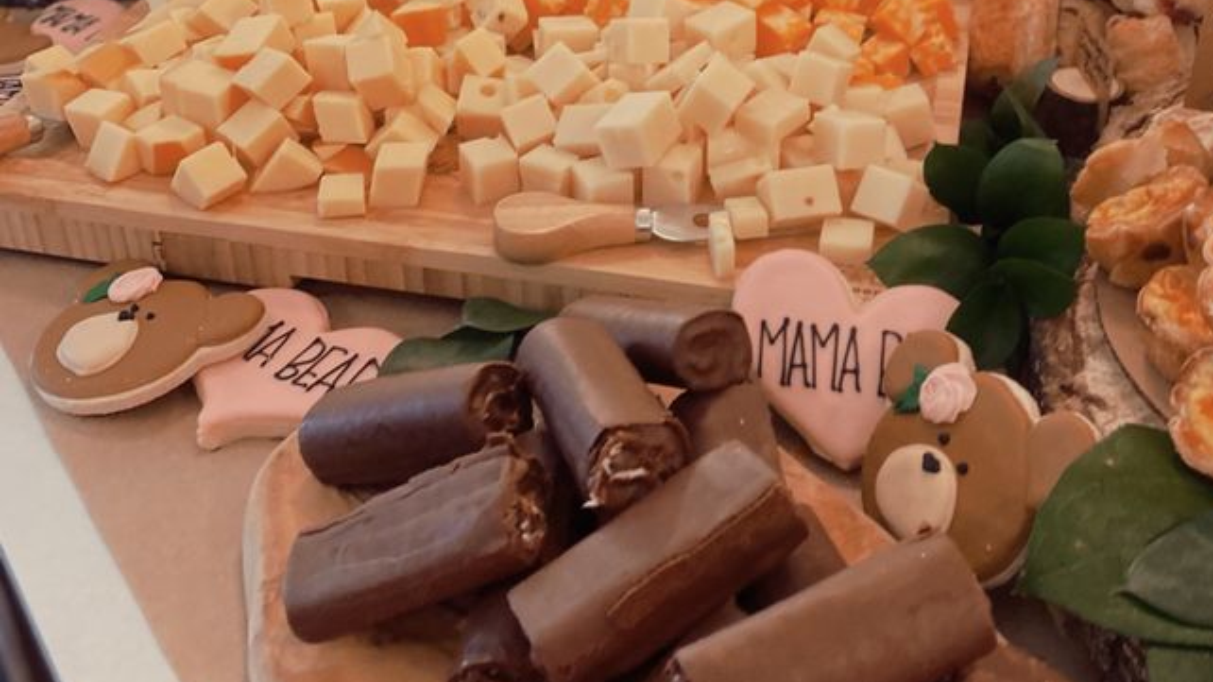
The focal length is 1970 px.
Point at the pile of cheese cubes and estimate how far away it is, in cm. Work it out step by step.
Position in the image: (514, 70)
Edge pixels: (38, 55), (953, 63)
Span in pixels = sqrt((953 - 38)^2 + (63 - 55)^2) = 915 px
Real span ≈ 32.4 cm
Distance from the camera = focal length * real span / span in pixels = 1970 * 32.4 / 915 = 69.8 cm
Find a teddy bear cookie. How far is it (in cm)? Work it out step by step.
Position in the image: (964, 454)
Edge pixels: (900, 346), (1021, 562)
Span in pixels = sqrt((1021 - 900)^2 + (562 - 346)^2) = 248 px
Real span ≈ 7.1 cm
Distance from the camera = focal length * real span / span in pixels = 1970 * 7.1 / 248 = 56.4 cm
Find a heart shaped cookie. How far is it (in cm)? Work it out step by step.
Position in the image: (828, 346)
Edge pixels: (788, 252), (862, 458)
Span in pixels = sqrt((862 - 788)^2 + (458 - 252)^2) = 219 px
Real span ≈ 6.8 cm
Distance from the camera = focal length * real span / span in pixels = 1970 * 6.8 / 219 = 61.2 cm
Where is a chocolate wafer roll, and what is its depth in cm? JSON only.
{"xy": [828, 660], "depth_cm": 47.3}
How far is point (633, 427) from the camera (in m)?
0.517
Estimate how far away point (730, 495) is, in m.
0.500
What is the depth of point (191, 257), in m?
0.672
